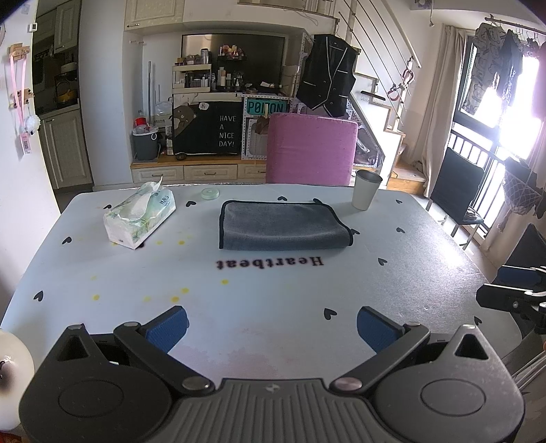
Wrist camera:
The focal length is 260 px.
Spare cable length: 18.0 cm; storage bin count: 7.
**Question:** Report the point-to-point distance between the small round lid at (210, 193) and the point at (276, 345). (Unit: centimeters) Tell me briefly.
**Answer:** Approximately 46.6 centimeters.

**Question:** Which is farther away in this picture, the grey towel at (281, 226) or the small round lid at (210, 193)? Tell me briefly.
**Answer:** Looks like the small round lid.

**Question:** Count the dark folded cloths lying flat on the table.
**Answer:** One

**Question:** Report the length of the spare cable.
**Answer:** The spare cable is 18.0 cm long.

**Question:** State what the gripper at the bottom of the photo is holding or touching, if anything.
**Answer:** The gripper doesn't appear to be holding anything.

**Question:** For this image, determine the depth of the point at (214, 222). (Unit: centimeters) Tell me briefly.
**Answer:** Estimated at 61.3 centimeters.

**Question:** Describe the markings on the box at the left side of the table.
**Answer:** The box is white with green and reddish markings.

